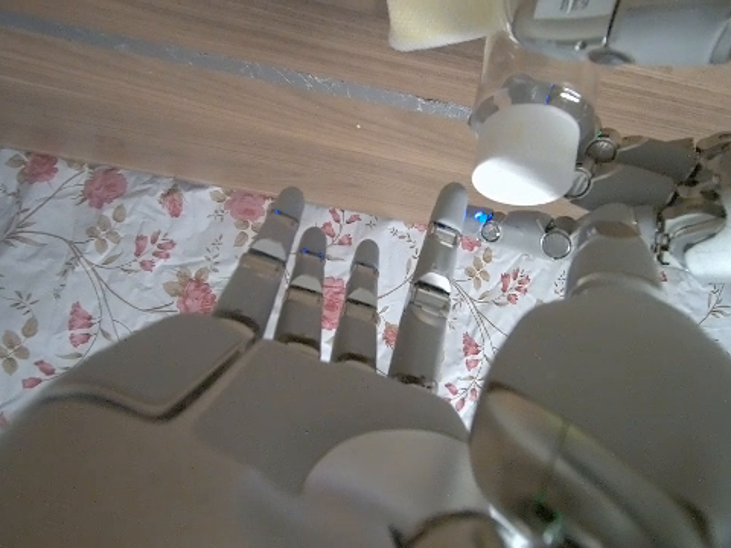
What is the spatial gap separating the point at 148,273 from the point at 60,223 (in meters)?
0.141

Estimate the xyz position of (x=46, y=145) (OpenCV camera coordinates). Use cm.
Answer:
(-43.6, -16.3, 50.4)

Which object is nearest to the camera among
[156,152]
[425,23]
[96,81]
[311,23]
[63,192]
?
[425,23]

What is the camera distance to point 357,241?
562 millimetres

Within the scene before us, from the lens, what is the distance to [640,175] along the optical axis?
14.6cm

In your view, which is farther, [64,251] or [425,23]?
[64,251]

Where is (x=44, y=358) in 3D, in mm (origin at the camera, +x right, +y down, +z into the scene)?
(-441, 110, 499)

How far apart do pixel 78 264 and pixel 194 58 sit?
38.3cm

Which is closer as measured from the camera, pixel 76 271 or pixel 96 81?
pixel 96 81

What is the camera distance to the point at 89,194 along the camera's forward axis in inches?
21.44

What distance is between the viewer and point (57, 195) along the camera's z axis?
541mm

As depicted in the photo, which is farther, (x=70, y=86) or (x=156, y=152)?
(x=156, y=152)

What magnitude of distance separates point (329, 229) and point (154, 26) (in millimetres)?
320

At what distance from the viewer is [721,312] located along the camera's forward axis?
594mm

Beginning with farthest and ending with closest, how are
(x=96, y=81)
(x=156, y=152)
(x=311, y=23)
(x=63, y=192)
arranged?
1. (x=63, y=192)
2. (x=156, y=152)
3. (x=96, y=81)
4. (x=311, y=23)

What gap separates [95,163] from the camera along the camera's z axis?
538 millimetres

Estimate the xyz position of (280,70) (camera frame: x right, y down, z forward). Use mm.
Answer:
(-70, -160, 301)

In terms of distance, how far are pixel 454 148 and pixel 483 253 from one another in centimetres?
26.1

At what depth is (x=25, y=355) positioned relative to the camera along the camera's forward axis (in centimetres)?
49.6

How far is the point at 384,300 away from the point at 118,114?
1.305ft

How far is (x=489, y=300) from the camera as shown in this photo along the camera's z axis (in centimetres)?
56.5

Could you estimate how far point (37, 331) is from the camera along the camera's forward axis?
0.503 m

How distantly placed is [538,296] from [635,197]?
467 mm
